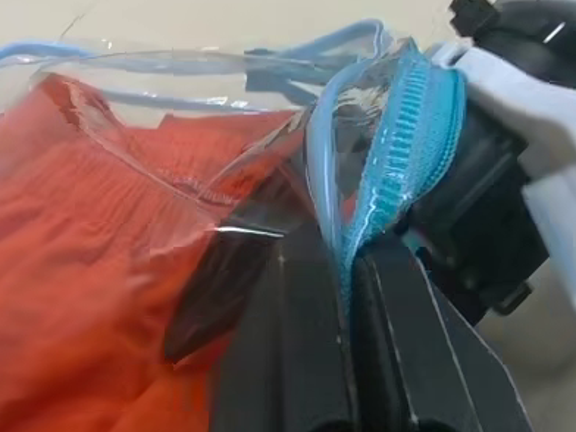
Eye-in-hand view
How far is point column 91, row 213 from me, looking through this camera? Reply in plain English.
5.1 inches.
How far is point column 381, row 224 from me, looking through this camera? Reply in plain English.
3.5 inches.
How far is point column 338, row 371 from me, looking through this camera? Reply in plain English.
2.4 inches.
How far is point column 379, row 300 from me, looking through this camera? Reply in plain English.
2.8 inches.
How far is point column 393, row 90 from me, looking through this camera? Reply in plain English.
4.2 inches.
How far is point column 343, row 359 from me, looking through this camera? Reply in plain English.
2.5 inches.
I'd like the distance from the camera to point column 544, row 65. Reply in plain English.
Point column 544, row 65 sits about 6.1 inches away.
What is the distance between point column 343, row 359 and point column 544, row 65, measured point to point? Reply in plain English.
That's roughly 4.8 inches.
